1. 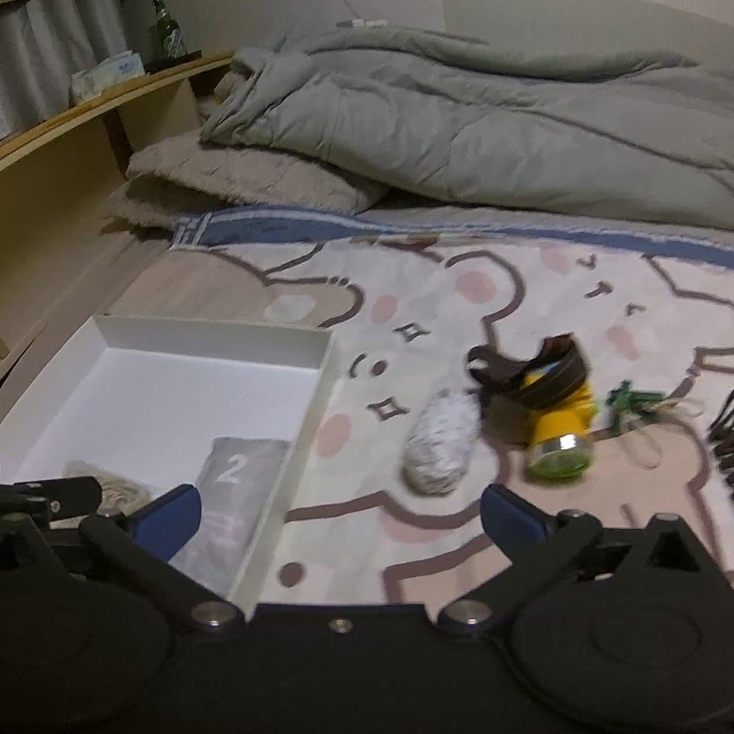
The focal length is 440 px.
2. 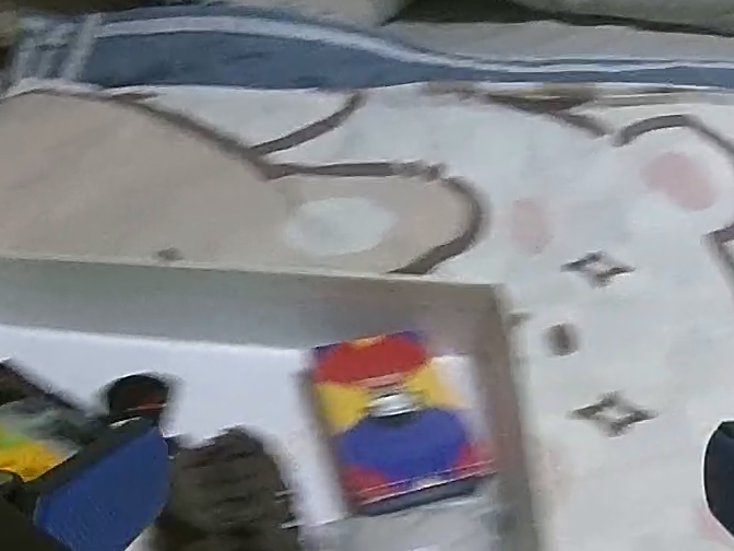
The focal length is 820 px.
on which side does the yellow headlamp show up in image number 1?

right

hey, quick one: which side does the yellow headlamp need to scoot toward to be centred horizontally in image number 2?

right

